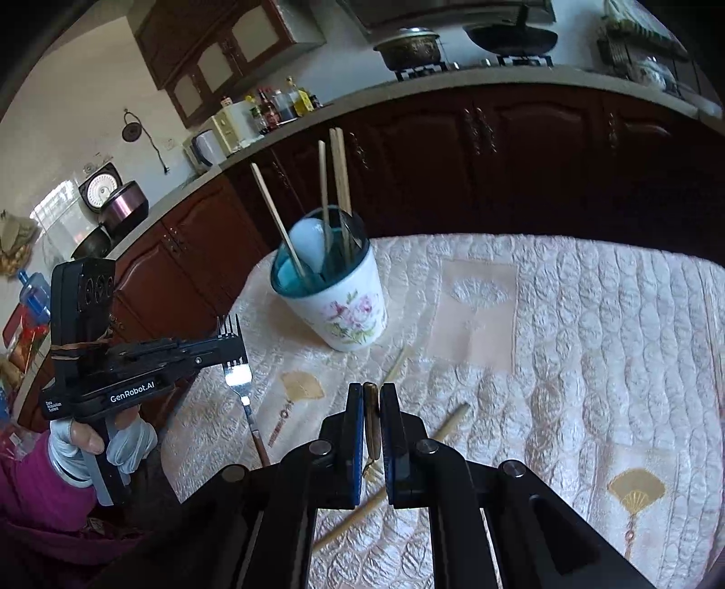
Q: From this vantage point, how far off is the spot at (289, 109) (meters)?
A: 1.068
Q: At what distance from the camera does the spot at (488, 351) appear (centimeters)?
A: 27.4
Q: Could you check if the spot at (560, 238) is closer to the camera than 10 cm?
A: no
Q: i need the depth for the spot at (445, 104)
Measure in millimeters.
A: 608
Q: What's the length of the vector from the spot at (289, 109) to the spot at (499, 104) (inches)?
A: 40.6
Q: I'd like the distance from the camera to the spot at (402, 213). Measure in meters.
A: 0.991
